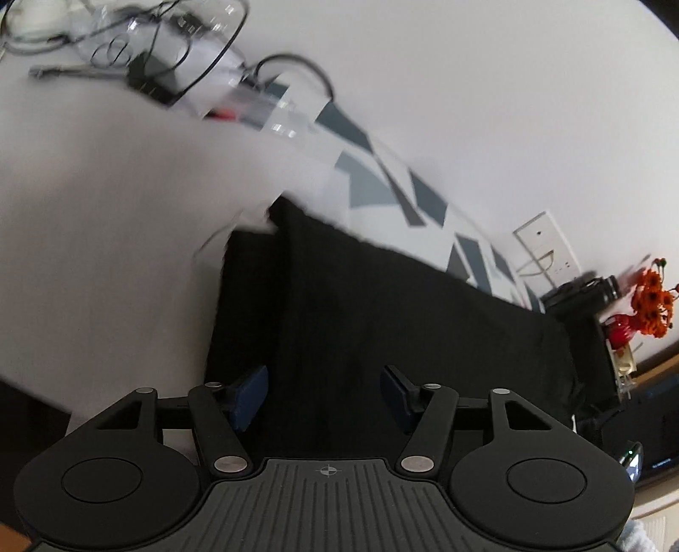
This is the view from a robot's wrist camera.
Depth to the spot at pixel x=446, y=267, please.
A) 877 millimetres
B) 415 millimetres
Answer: B
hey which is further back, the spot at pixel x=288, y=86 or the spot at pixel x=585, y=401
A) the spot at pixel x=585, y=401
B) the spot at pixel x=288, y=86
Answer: A
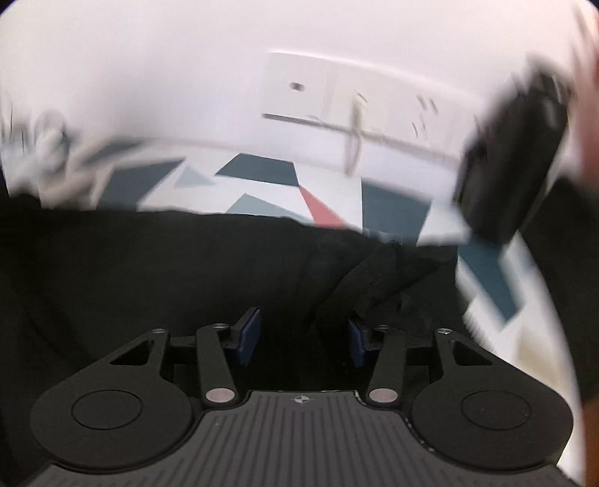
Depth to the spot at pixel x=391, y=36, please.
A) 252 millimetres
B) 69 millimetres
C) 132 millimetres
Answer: A
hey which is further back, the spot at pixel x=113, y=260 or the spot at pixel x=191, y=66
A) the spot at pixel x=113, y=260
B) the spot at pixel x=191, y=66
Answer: B
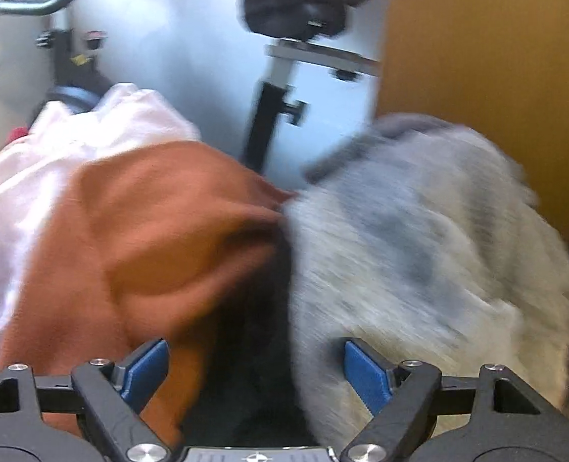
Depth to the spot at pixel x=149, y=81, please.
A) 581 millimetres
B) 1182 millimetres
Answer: B
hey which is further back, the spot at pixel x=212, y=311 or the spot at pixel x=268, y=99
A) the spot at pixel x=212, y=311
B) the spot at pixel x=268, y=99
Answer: B
